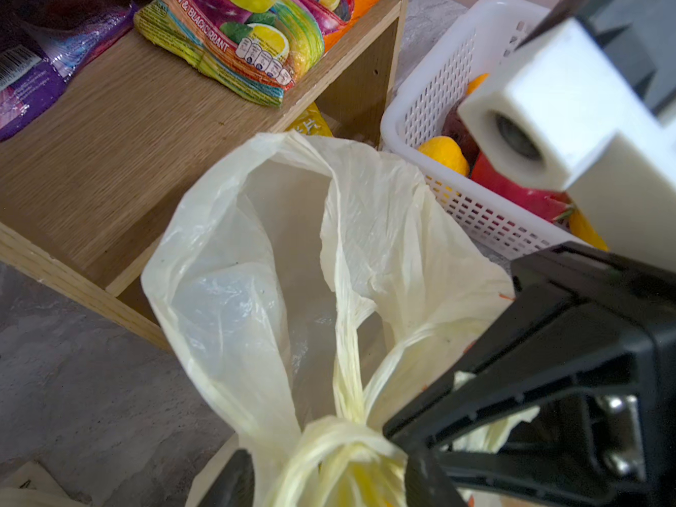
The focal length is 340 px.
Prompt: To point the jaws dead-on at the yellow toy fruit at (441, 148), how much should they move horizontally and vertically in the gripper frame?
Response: The in-plane displacement from the gripper axis to the yellow toy fruit at (441, 148) amounts to 12.3 centimetres right and 3.4 centimetres up.

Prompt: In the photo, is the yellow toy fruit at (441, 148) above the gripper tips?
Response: Yes.

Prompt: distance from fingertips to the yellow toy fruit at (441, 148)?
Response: I estimate 33.3 centimetres.

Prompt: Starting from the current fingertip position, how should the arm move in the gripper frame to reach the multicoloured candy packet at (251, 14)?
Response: It's 4.7 centimetres left, 12.7 centimetres up and 21.2 centimetres forward.

